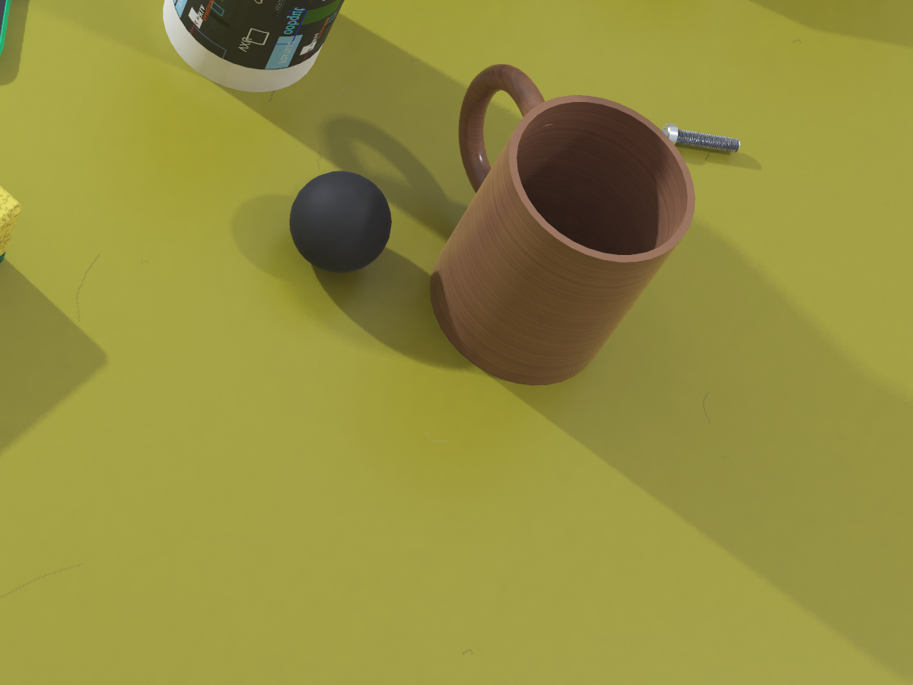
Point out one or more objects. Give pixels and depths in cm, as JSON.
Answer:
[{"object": "ball", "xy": [340, 221], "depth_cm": 96.7}]

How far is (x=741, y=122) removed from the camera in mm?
1107

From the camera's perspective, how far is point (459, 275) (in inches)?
38.55

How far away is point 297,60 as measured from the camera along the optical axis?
1020mm

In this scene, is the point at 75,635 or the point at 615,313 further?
the point at 615,313

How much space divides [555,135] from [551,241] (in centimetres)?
6.6

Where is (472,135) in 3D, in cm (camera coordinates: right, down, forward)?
(0.6, -7.9, 101.0)

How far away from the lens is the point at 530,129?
0.96 m

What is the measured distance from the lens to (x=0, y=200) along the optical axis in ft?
3.02

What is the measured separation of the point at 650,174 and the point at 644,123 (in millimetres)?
22

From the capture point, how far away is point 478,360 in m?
0.99

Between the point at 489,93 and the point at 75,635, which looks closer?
the point at 75,635

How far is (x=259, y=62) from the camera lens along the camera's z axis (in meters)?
1.01

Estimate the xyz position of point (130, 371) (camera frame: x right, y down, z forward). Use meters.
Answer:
(-0.117, 0.011, 0.944)

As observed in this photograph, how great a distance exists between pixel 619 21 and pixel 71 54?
24.2 cm

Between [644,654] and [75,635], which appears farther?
[644,654]

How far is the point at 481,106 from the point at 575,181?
1.80 inches

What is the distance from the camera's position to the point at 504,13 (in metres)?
1.09
